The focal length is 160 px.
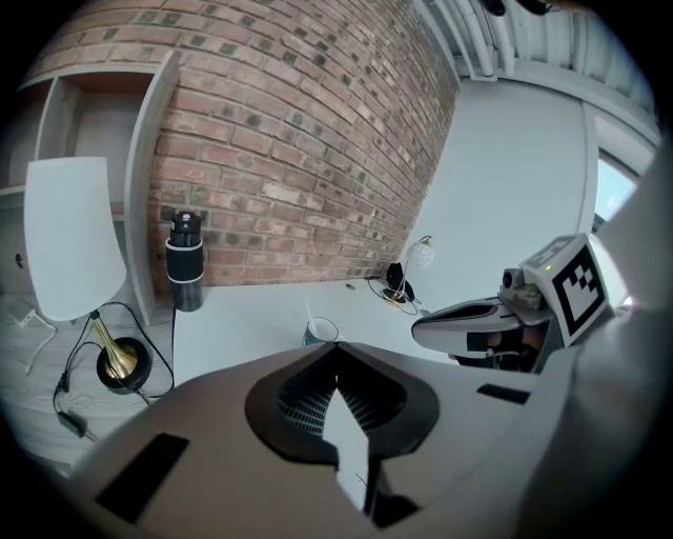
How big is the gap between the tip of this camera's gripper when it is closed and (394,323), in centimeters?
65.3

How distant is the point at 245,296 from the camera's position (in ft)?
1.607

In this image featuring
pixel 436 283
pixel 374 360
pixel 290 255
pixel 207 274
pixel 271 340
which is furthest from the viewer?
pixel 436 283

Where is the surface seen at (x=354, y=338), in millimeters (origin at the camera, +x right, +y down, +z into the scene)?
(61, 236, 505)

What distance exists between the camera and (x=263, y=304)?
1.607ft

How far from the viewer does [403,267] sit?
121.7 cm

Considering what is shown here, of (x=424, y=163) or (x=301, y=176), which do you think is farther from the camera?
(x=424, y=163)

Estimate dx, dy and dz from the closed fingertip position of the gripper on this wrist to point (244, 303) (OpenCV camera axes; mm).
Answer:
(-301, 60, 347)

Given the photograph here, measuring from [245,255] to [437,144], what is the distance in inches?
53.75

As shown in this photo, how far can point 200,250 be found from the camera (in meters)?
0.308

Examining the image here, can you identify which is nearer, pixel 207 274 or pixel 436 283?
pixel 207 274

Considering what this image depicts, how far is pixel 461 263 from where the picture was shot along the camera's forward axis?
944mm

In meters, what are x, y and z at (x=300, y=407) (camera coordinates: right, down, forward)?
(-0.017, 0.067, 0.061)

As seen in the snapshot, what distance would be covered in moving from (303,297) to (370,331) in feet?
0.954

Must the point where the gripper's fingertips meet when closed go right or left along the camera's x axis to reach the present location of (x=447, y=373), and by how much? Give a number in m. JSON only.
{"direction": "right", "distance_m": 0.039}

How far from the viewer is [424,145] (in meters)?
0.762

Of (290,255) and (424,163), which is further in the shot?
(424,163)

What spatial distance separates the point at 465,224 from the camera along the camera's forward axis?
0.908m

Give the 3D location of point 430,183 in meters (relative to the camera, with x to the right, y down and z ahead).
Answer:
(0.706, -0.635, 1.013)

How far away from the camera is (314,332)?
0.360 meters

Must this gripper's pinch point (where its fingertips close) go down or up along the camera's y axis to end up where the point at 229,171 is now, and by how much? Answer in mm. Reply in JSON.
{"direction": "up", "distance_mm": 313}

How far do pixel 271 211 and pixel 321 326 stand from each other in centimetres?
38.2

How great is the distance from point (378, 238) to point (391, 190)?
0.931ft

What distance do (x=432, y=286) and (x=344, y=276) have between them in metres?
0.701

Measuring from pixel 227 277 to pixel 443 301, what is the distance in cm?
129.3

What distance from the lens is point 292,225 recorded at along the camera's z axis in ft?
1.793

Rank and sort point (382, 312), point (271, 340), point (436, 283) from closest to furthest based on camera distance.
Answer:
point (271, 340), point (382, 312), point (436, 283)
